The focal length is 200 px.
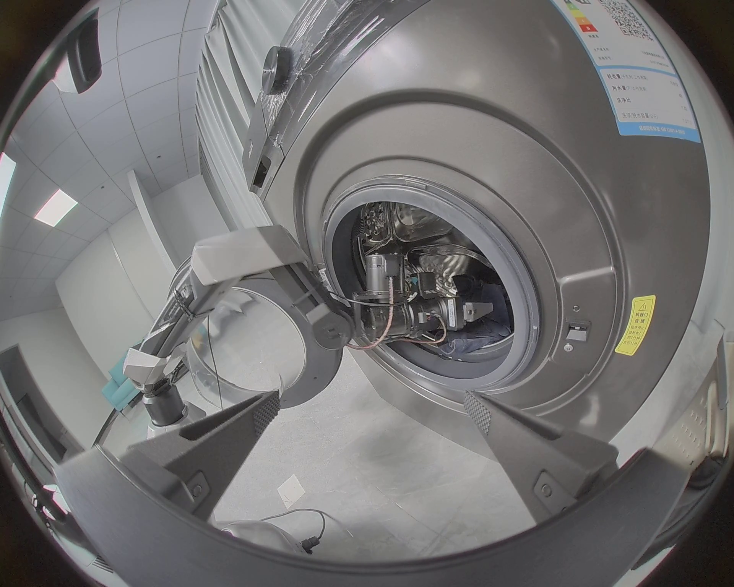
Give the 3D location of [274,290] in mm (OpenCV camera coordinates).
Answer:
(-182, -5, 365)

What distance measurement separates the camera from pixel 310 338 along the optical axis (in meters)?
0.411

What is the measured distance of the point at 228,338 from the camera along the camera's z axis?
0.390 m

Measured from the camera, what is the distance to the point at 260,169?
29.1cm

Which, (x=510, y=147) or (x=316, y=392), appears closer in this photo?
(x=510, y=147)

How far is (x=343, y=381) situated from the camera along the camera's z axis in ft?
2.738

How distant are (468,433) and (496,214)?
1.412ft

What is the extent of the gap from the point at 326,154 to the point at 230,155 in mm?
1750

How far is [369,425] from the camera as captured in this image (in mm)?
595

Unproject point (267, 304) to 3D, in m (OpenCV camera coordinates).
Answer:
(-0.203, 0.022, 0.374)

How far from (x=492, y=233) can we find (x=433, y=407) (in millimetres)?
384

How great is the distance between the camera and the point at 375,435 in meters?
0.554

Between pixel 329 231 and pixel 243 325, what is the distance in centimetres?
28.8

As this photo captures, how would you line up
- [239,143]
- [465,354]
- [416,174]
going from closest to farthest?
[416,174] → [465,354] → [239,143]

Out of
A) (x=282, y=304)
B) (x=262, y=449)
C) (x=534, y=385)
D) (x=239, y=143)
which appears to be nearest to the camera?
(x=534, y=385)

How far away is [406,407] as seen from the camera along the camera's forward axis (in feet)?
1.714

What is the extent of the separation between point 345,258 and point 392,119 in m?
0.245

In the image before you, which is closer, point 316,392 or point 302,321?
point 302,321

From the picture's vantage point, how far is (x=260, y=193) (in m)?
0.360

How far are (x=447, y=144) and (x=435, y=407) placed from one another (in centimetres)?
43.9

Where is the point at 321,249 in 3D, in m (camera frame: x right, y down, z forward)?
(-0.077, -0.073, 0.325)

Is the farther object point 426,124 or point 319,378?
point 319,378

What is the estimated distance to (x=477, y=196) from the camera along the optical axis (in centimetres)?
12.4
